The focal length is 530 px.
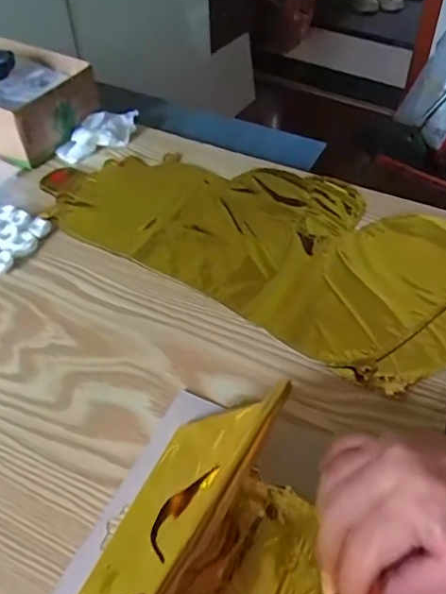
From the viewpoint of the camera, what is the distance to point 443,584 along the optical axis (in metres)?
0.255

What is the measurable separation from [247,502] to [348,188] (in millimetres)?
344

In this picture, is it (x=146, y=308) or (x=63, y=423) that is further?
(x=146, y=308)

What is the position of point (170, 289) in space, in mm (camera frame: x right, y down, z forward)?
(-44, -8, 466)

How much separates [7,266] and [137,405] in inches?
7.46

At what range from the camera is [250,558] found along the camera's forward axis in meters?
0.323

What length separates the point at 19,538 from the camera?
0.340 meters

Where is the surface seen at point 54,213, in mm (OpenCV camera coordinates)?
(-167, -84, 541)

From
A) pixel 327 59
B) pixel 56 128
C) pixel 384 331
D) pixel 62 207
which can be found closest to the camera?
pixel 384 331

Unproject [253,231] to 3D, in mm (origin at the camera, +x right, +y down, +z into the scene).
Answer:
(30, -64, 509)

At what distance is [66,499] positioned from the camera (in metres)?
0.354

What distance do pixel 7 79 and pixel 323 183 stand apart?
37.3cm

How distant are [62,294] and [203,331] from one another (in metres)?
0.130

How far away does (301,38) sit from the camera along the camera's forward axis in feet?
7.915

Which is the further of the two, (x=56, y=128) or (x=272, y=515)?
(x=56, y=128)

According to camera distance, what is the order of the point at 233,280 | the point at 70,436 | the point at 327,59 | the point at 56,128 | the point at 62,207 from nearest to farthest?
the point at 70,436 → the point at 233,280 → the point at 62,207 → the point at 56,128 → the point at 327,59

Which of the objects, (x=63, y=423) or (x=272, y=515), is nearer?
(x=272, y=515)

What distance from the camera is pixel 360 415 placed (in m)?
0.376

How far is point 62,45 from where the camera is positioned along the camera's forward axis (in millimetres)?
1046

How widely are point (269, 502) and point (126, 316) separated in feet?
0.625

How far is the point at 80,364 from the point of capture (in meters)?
0.419

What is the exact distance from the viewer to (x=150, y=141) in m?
0.621

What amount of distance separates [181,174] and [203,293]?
0.564 ft
